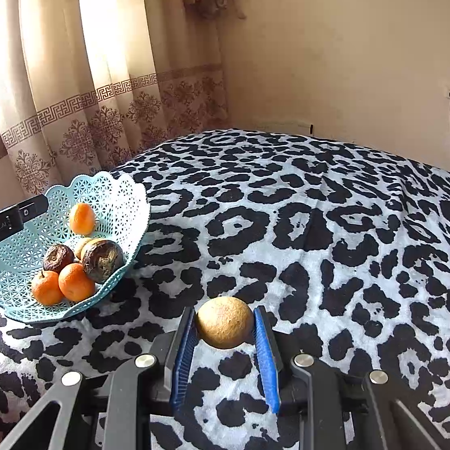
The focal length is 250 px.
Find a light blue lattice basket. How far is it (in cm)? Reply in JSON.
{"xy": [119, 202], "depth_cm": 28.9}
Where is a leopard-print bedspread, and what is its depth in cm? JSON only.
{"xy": [393, 265], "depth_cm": 21.0}
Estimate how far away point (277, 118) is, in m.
1.433
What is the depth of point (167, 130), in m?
1.023
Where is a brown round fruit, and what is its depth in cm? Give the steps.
Position in the image: (225, 319)
Endpoints: (198, 328), (253, 317)
Apparent span = sqrt((253 - 198)^2 + (328 - 317)^2) = 56 px
Actual span: about 2.6 cm
Depth = focal length * actual span / apparent span = 250 * 2.6 / 56 = 11.6 cm
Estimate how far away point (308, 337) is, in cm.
17.8
